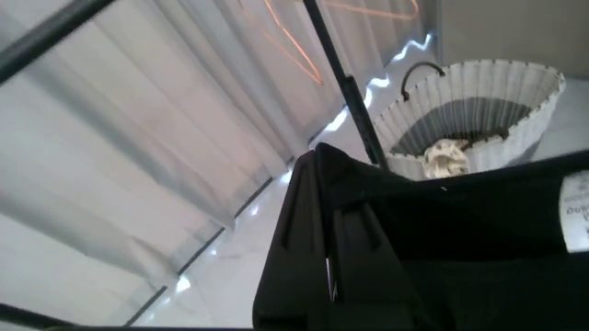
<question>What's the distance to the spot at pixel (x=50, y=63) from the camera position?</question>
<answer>89.2 cm</answer>
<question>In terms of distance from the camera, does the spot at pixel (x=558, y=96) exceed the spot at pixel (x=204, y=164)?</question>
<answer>no</answer>
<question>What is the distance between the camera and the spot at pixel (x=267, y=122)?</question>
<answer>145.2 cm</answer>
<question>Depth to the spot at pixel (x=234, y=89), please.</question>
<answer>127.9 cm</answer>
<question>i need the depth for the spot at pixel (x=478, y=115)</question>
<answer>103.6 cm</answer>
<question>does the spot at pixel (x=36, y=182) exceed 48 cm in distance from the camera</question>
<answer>yes</answer>
